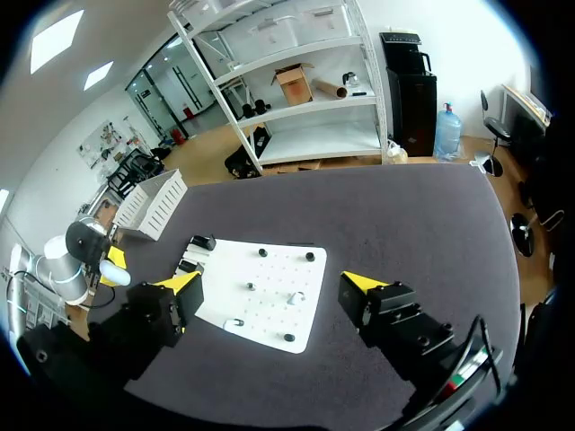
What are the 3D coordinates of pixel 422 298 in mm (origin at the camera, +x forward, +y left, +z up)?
(174, -193, -118)

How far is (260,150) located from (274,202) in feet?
5.045

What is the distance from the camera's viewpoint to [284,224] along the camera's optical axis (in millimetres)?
345

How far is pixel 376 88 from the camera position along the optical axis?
880 millimetres

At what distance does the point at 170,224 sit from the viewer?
1.638 ft

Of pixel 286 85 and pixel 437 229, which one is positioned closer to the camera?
pixel 437 229

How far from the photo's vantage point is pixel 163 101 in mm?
3267

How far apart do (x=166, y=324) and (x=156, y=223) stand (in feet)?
1.697

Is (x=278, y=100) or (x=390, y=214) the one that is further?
(x=278, y=100)

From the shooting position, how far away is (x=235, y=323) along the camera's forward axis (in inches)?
9.04

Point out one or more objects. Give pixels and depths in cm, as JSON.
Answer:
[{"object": "board", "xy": [260, 287], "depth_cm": 27.3}]

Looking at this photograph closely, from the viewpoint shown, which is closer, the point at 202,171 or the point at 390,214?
the point at 390,214

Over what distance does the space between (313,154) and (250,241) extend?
4.225 feet

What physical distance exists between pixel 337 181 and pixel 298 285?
8.58 inches

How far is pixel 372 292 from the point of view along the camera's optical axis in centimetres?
7.1

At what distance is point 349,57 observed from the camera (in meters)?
1.085

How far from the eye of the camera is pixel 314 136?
5.442 feet

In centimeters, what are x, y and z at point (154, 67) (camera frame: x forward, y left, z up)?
(257.0, 260.3, 304.4)
